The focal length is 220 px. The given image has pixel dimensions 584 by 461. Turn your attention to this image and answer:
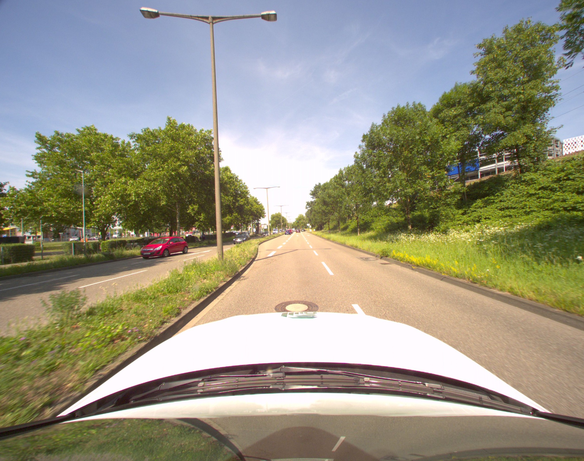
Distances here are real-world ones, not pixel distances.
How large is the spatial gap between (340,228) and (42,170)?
50.9m

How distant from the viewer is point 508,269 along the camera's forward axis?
5.48 metres

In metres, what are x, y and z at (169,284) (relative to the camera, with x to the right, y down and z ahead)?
(-2.91, 1.24, 5.01)

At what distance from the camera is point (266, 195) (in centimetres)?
4319

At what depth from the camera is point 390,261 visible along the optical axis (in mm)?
9979

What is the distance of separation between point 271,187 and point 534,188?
118 ft

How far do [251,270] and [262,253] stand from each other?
6771 millimetres

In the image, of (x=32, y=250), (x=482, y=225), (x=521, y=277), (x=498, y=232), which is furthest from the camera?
(x=32, y=250)

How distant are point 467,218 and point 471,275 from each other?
13.0 meters

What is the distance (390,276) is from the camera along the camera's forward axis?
6907 mm

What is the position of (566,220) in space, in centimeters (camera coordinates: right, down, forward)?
(1177, -39, 953)

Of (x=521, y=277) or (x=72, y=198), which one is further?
(x=72, y=198)

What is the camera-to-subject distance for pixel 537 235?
8643 mm

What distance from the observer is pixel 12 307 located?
16.4 ft

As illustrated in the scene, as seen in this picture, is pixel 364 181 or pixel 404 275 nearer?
pixel 404 275

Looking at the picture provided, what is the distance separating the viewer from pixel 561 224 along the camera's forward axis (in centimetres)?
915

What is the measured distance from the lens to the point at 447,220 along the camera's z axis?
62.2ft

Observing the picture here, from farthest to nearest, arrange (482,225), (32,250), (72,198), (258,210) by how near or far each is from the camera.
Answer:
(258,210) → (72,198) → (32,250) → (482,225)

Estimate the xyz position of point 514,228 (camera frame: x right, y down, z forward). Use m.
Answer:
(10.95, -0.06, 10.93)

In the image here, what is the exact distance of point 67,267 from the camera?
1229cm

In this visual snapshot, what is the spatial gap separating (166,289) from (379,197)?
1489cm

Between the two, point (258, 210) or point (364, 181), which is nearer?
point (364, 181)

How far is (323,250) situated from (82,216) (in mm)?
30741
